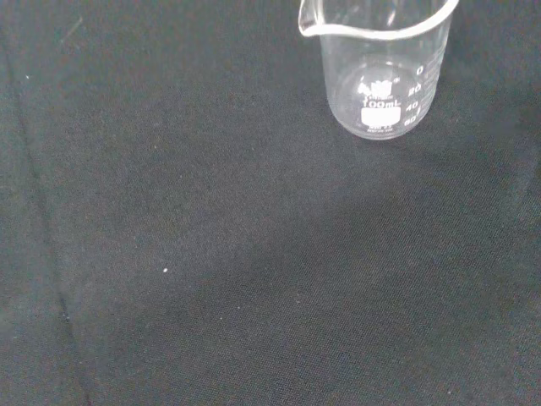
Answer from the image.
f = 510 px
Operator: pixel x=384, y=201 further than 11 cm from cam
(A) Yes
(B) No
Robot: (A)
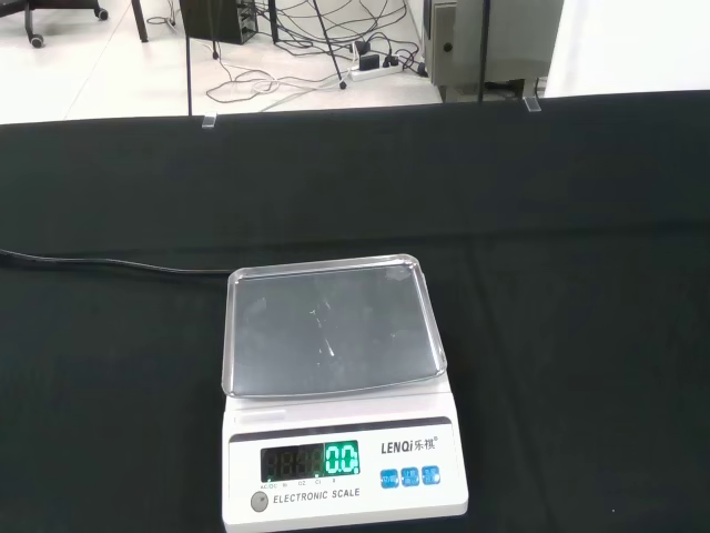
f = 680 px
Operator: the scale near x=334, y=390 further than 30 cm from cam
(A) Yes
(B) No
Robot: (A)
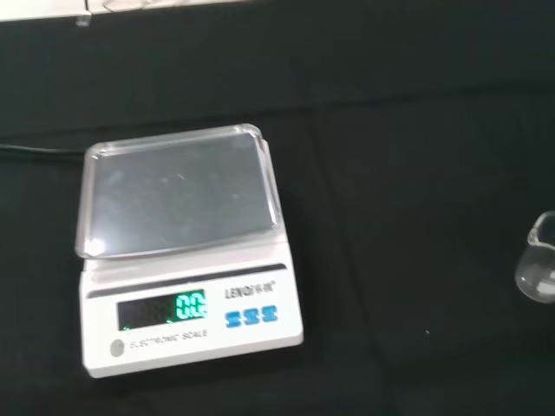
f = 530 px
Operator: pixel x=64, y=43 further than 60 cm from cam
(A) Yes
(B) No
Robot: (A)
